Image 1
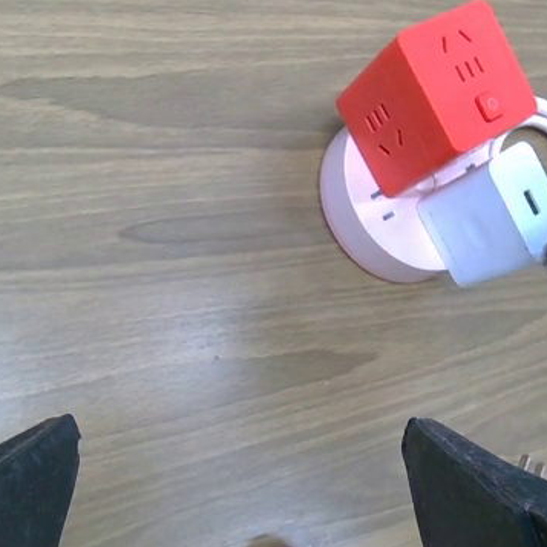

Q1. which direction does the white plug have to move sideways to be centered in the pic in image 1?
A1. left

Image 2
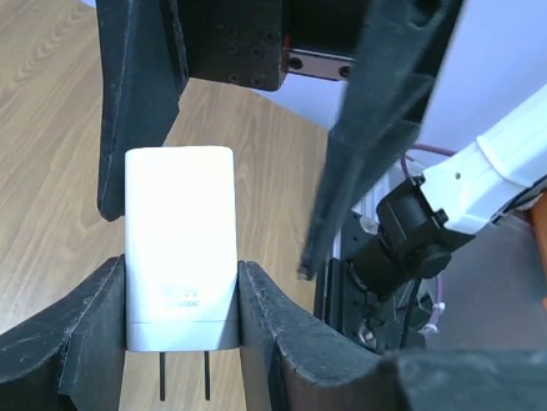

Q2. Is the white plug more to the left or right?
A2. left

